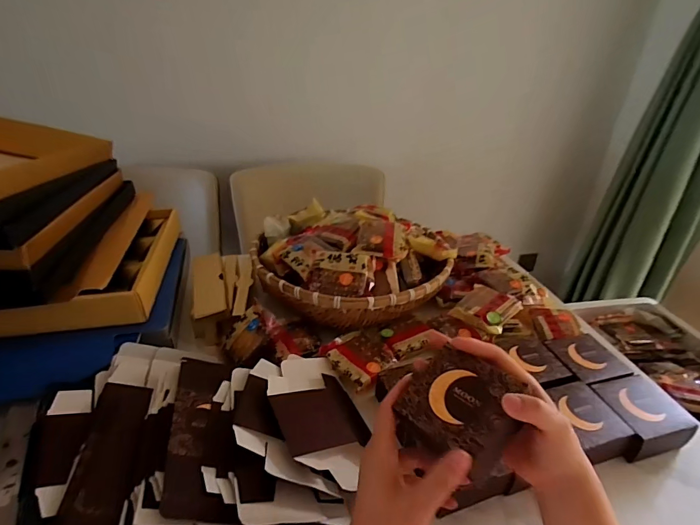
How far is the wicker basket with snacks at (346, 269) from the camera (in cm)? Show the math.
Edges: (252, 264), (454, 264)
True size ≈ 35.5 cm
Apparent size = 454 - 252 = 202 px
Focal length ≈ 400 px
Distance = focal length * true size / apparent size = 400 * 35.5 / 202 = 70.3 cm
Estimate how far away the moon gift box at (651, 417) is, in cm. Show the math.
Edges: (630, 375), (666, 451)
True size ≈ 11.0 cm
Apparent size = sqrt((666 - 630)^2 + (451 - 375)^2) = 84 px
Distance = focal length * true size / apparent size = 400 * 11.0 / 84 = 52.4 cm
